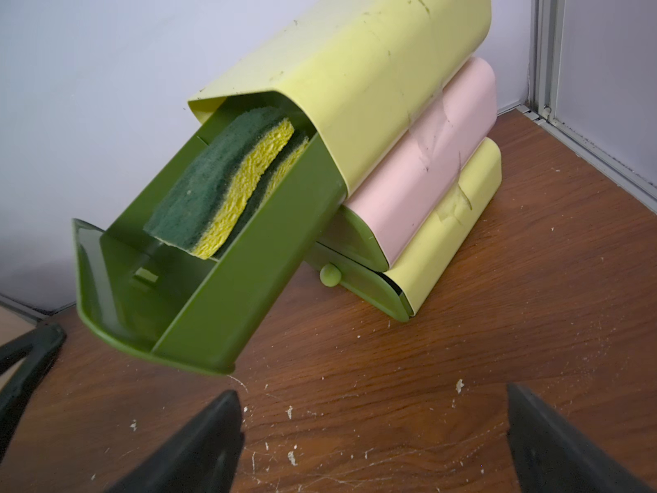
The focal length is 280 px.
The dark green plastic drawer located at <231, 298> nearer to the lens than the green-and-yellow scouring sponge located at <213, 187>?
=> yes
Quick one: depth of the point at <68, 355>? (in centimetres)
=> 56.8 cm
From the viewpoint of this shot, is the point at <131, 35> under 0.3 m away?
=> no
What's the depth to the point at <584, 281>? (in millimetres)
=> 236 mm
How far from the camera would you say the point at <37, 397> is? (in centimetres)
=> 51.8 cm
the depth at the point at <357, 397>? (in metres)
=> 0.265 m
